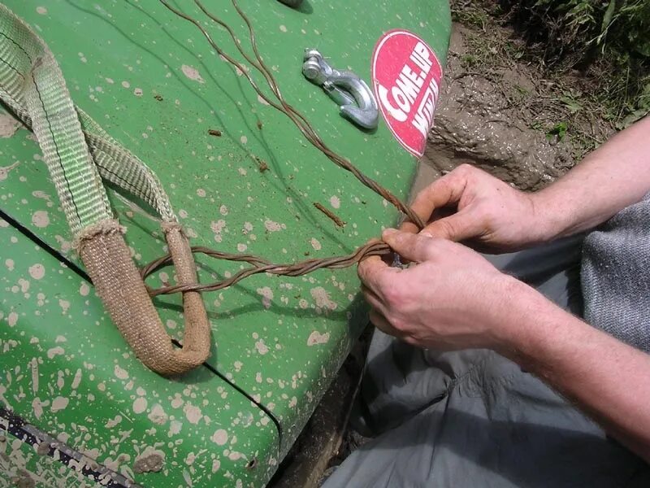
- how long the red oval sticker is, in cm?
- 10.0 cm
- How far back from the lens is the red oval sticker, in cm?
- 68.8 cm
